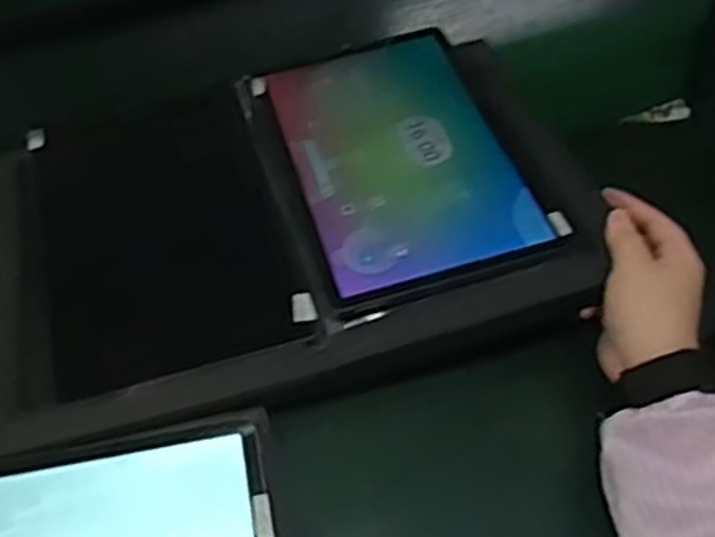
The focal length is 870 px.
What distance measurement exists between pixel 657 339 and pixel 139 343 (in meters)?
0.311

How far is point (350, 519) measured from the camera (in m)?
0.515

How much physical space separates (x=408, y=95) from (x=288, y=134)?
0.102 meters

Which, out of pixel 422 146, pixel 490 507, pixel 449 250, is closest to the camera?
pixel 490 507

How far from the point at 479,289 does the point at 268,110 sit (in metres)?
0.230

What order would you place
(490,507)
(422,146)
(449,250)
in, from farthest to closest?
(422,146)
(449,250)
(490,507)

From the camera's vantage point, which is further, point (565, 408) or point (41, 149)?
point (41, 149)

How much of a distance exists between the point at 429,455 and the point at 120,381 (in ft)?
0.626

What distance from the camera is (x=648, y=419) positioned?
0.493 metres

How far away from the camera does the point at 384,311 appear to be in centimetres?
56.8

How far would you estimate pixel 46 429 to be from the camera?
51.1 cm

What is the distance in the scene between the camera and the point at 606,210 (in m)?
0.583

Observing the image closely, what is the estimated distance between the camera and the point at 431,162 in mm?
632

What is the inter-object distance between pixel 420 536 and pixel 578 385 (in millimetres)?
130

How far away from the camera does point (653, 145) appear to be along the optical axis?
2.367 feet

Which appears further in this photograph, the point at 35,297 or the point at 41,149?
the point at 41,149

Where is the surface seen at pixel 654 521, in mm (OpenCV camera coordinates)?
(152, 128, 472)

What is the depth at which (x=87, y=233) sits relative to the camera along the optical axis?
599mm

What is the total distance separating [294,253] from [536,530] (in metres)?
0.224

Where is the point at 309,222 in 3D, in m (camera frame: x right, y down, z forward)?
(-0.033, -0.032, 0.604)

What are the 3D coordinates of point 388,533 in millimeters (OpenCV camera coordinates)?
(17, 149, 515)

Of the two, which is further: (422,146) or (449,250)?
(422,146)

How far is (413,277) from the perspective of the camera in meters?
0.576
